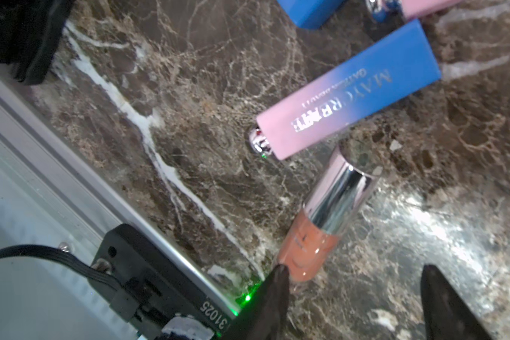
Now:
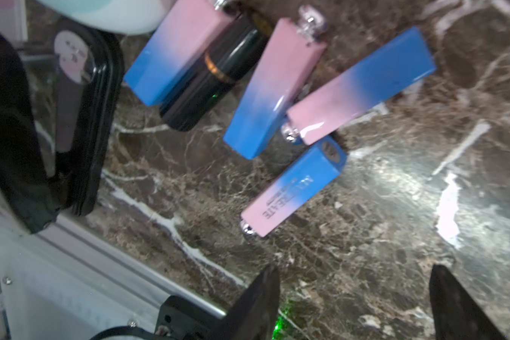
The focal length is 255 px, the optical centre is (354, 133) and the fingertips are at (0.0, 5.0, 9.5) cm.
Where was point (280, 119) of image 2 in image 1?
out of view
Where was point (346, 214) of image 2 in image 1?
[402, 162]
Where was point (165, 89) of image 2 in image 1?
out of view
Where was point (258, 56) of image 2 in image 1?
out of view
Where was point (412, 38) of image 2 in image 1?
out of view
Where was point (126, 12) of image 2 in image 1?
out of view
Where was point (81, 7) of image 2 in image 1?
out of view
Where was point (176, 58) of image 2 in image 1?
out of view
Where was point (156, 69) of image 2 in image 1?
out of view
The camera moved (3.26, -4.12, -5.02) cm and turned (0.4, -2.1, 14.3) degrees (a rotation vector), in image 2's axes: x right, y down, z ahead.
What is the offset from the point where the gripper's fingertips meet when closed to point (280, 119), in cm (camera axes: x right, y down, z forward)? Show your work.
Match in image 1: out of view, so can't triangulate
Depth ≈ 12.9 cm
Right of the camera = (x - centre x) · depth / focal length = (280 - 354) · 12.9 / 255 = -3.7 cm
Down from the camera = (y - centre y) · depth / focal length = (119 - 133) · 12.9 / 255 = -0.7 cm
From the fingertips = (right, down, depth) - fingertips = (-3.7, -0.7, 12.9) - (0.0, 5.0, 9.5) = (-3.7, -5.7, 3.4) cm
Between the fingers? no
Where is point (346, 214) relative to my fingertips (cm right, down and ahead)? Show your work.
Match in image 1: (402, 162)
Lens distortion: small
With the camera's turn undone = (402, 162) rotated by (-0.4, 2.1, -14.3) degrees = (418, 150)
Parallax in x = 418 - 346 = 72 px
Pixels from centre = 418 - 354 = 64 px
Depth = (focal length · move right - pixels from centre · move ahead) / parallax = (255 · 3.26 - 64 · (-5.02)) / 72 = (831.3 - (-321.28)) / 72 = 1152.58 / 72 = 16.0 cm
Right of the camera ≈ -0.5 cm
Down from the camera ≈ 4.7 cm
From the fingertips = (right, down, depth) - fingertips = (-0.5, 4.7, 16.0) - (0.0, 5.0, 9.5) = (-0.5, -0.3, 6.5) cm
Between the fingers? no
